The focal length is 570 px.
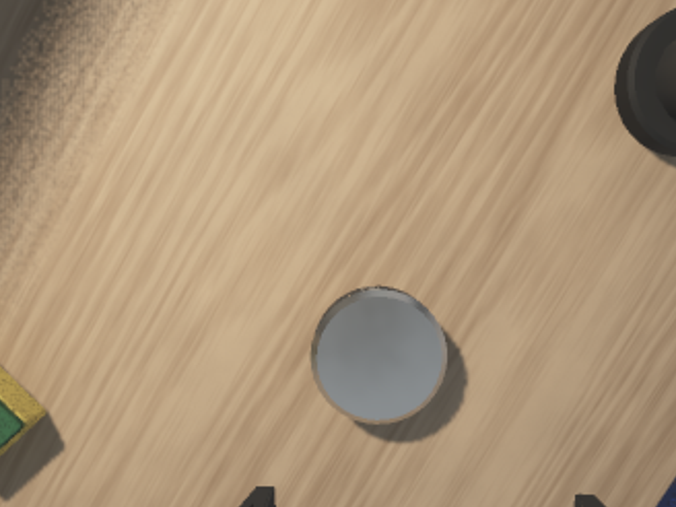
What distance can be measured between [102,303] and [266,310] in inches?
4.20

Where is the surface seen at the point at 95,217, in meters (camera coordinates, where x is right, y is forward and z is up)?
(-0.154, 0.377, 0.021)

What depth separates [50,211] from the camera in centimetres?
37.7

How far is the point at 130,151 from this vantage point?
0.376 meters

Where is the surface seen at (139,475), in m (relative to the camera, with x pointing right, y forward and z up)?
(-0.135, 0.381, -0.151)

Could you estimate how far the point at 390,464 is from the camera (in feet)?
1.242

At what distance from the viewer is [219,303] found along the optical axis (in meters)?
0.377

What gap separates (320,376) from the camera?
34.2 cm

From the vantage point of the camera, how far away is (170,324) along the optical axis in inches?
14.88

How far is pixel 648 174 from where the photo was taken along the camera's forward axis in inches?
14.66

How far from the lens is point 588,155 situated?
37.2 cm
